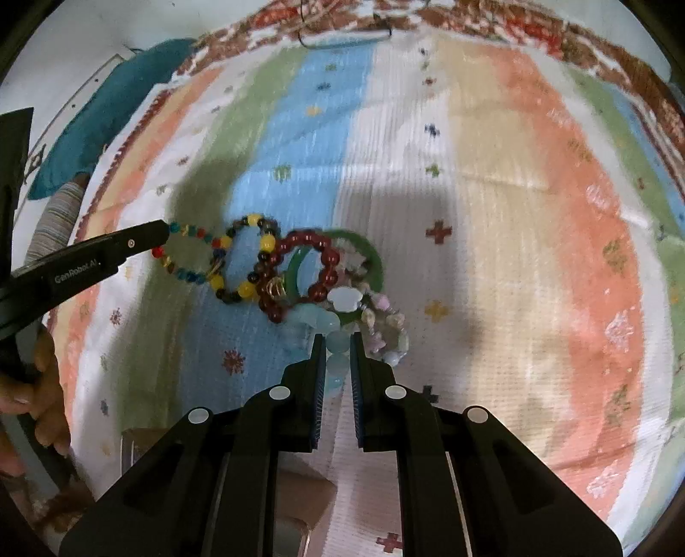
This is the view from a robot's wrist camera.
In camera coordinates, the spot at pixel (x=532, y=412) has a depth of 129 mm.
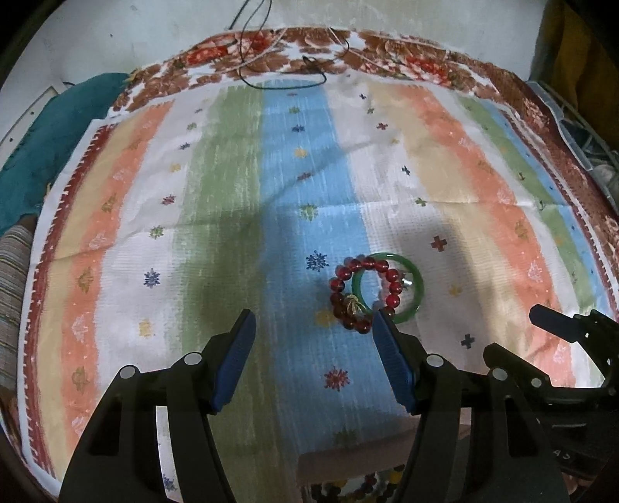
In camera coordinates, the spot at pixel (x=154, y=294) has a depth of 214 mm.
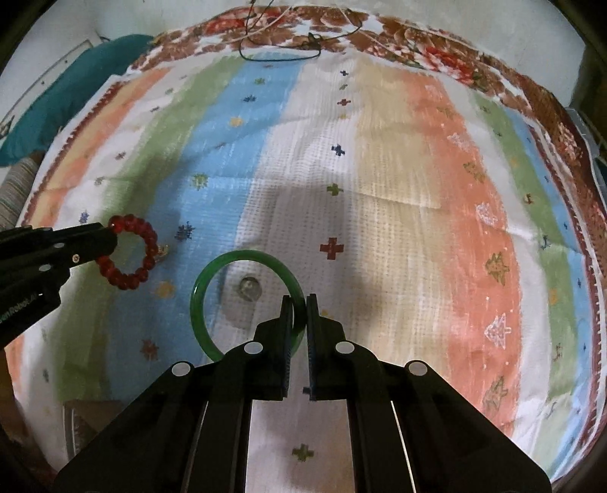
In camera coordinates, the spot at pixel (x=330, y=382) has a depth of 67 mm.
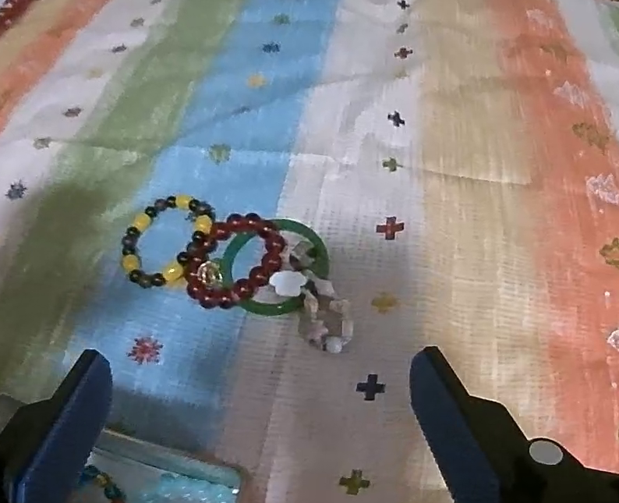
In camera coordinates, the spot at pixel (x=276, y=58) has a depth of 472 mm.
